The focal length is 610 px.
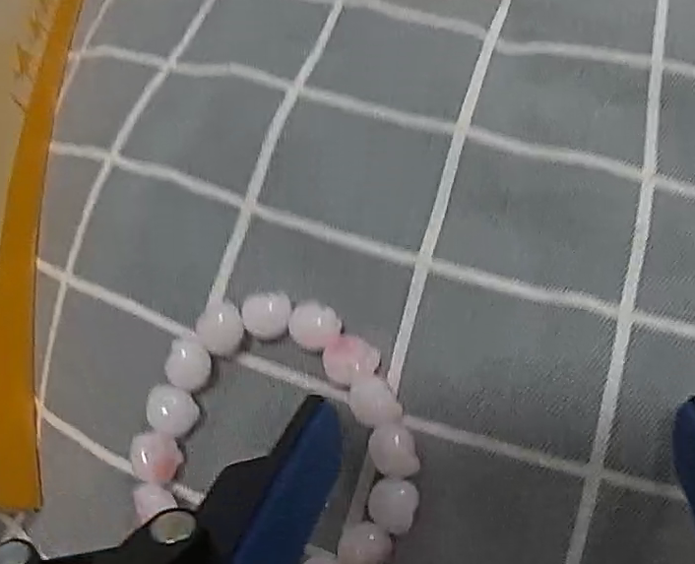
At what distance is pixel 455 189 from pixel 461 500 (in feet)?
0.24

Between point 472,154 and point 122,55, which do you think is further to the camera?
point 122,55

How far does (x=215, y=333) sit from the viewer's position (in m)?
0.15

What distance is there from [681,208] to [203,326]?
0.12 metres

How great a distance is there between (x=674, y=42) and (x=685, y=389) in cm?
10.0

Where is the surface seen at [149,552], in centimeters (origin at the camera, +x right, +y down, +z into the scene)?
(-3.0, 3.8, 7.8)

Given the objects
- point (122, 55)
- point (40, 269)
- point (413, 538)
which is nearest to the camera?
point (413, 538)

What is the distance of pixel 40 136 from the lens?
0.606ft

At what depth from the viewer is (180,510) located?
86 millimetres

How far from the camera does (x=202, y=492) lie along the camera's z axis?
135 millimetres

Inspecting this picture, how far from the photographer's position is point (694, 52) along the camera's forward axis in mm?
142

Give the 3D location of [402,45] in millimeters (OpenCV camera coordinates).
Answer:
(14, -68, 167)

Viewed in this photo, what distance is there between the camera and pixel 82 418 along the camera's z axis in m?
0.15

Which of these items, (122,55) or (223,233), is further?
(122,55)

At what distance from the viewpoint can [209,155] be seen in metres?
0.17

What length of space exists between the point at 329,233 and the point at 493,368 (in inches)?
2.03

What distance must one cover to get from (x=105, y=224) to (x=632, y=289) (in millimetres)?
141

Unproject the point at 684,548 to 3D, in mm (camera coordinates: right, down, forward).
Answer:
(67, 58, 105)

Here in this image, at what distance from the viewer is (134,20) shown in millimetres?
198

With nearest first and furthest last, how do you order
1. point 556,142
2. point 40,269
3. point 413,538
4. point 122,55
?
1. point 413,538
2. point 556,142
3. point 40,269
4. point 122,55

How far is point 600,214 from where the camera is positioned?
0.443 feet

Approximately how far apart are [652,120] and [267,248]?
105 millimetres

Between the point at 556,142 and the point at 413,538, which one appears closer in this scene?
the point at 413,538
